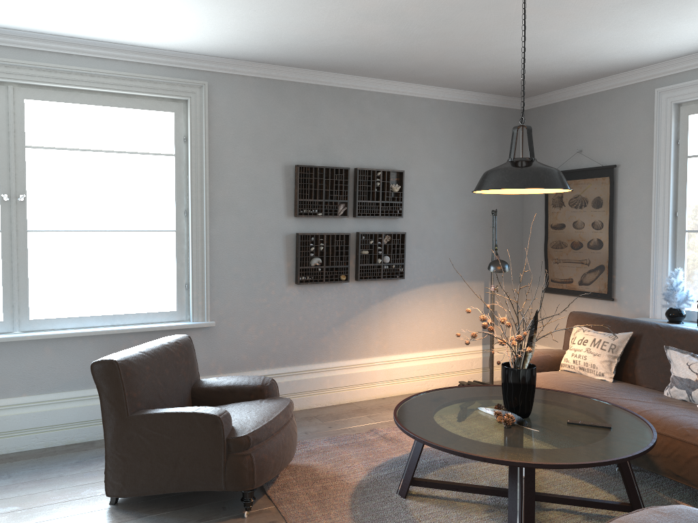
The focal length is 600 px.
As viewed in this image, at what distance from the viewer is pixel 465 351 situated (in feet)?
18.7

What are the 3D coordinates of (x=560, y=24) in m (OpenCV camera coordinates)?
(1.31, -1.44, 3.75)

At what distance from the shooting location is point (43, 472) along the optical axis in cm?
365

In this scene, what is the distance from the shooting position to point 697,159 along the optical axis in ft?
14.7

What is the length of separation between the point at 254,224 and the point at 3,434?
2218 millimetres

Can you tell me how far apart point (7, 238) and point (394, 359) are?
315cm

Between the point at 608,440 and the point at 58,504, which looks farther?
the point at 58,504

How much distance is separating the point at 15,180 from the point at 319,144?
2220 mm

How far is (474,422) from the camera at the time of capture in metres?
3.07

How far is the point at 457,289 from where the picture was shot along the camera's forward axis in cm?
566

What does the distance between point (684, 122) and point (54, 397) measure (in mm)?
4954

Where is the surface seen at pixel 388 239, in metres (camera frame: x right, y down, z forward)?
(0.34, -0.16, 5.21)

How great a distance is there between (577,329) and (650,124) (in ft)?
5.67

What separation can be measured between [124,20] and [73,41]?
1.94ft

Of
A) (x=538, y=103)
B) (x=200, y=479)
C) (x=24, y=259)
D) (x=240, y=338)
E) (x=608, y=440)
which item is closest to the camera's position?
(x=608, y=440)

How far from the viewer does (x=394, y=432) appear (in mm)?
4244

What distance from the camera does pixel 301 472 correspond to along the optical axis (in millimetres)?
3583

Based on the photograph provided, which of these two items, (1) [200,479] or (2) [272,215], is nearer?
(1) [200,479]

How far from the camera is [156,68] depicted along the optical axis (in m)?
4.33

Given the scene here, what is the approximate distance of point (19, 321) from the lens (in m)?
4.03

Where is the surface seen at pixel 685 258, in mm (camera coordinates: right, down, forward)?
(2545, 6, 4573)

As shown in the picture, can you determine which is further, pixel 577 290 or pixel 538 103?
pixel 538 103

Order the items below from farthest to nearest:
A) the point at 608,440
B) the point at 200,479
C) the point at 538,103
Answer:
1. the point at 538,103
2. the point at 200,479
3. the point at 608,440
